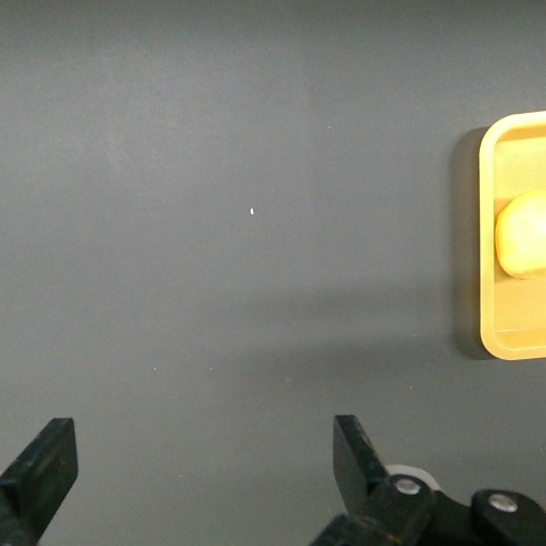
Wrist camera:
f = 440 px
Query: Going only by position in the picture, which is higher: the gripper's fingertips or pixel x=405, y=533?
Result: The gripper's fingertips are higher in the picture.
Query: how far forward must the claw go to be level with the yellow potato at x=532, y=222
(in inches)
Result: Still 11.2 inches.
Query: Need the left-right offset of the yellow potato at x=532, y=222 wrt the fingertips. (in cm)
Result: Probably 31.0 centimetres right.
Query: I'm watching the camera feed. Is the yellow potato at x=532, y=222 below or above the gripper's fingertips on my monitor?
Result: The yellow potato at x=532, y=222 appears above the gripper's fingertips in the camera image.
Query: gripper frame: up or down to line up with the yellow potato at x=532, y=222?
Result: You'd move up.
